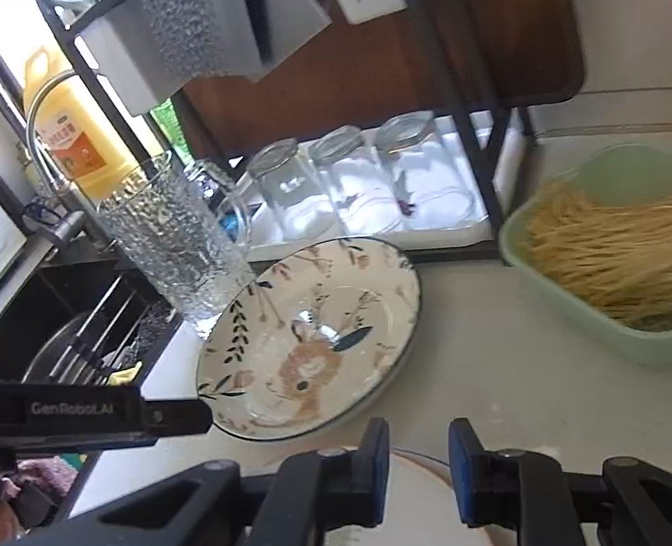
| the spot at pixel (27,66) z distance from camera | 727 mm |
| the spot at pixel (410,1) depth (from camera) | 250 mm |
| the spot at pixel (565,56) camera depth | 311 mm |
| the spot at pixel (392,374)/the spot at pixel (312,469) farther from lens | the spot at pixel (392,374) |
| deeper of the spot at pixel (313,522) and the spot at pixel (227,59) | the spot at pixel (227,59) |
